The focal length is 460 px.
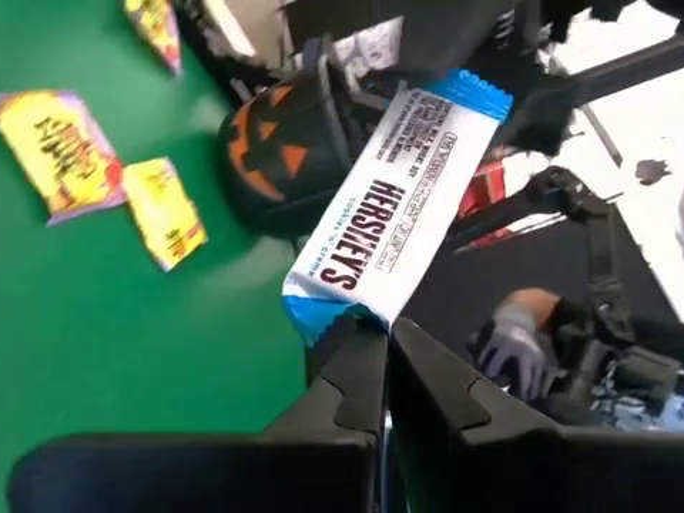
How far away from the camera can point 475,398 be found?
6.6 centimetres

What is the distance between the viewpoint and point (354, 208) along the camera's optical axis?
116 mm

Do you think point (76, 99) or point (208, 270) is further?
point (208, 270)

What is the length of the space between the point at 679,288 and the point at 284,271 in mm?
3618

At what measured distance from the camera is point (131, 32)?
1.295 feet

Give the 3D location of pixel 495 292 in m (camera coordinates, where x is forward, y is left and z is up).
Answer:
(2.173, -0.724, -0.171)

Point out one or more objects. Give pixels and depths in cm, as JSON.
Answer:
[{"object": "white-blue candy bar", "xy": [394, 193], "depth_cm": 11.6}]

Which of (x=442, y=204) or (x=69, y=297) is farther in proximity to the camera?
(x=69, y=297)

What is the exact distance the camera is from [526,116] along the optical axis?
0.172 meters

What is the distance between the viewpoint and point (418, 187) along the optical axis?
117 mm

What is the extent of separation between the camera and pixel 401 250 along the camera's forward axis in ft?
0.360

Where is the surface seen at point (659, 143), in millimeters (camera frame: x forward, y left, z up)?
(3284, -2289, 819)

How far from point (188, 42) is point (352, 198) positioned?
455 mm

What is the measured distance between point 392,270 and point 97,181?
25.6cm

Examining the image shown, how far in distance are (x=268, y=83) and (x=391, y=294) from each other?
499 millimetres

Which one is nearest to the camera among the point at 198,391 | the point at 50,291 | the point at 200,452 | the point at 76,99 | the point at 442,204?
the point at 200,452

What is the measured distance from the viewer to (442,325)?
7.234ft

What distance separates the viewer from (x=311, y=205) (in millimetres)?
440
